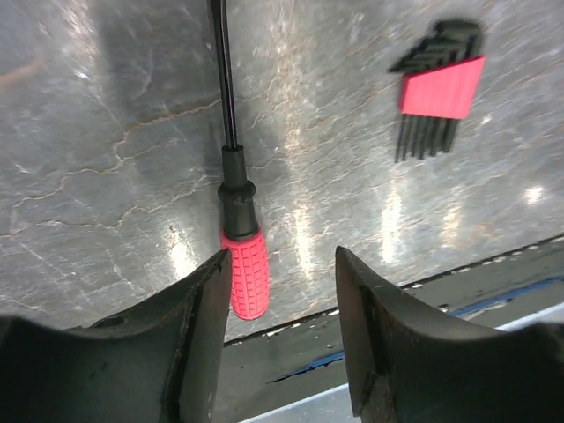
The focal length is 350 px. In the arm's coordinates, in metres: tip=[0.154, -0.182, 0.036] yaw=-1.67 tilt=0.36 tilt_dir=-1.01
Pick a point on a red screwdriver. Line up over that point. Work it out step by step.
Red screwdriver: at (241, 233)
Where the gripper would land: (264, 214)
Error right in the image ≈ -0.015 m
Error up in the image ≈ 0.005 m (measured parallel to the ground, though from here the point appears below the landing spot)
Image right, in the arm's axes = (cos(yaw), sin(yaw)) = (cos(-1.67), sin(-1.67)) = (-0.099, -0.995)
Image up, in the arm's axes = (-sin(yaw), cos(yaw)) = (0.995, -0.099)
Move = error right · image right + error up · image up = -0.015 · (-0.099, -0.995) + 0.005 · (0.995, -0.099) = (0.006, 0.014) m
Target = tip + move = (0.154, -0.182) + (0.006, 0.014) = (0.160, -0.168) m
Distance to move = √(0.006² + 0.014²) = 0.015 m
Lined up to begin with (within 0.02 m)? 0.015 < 0.02, so yes
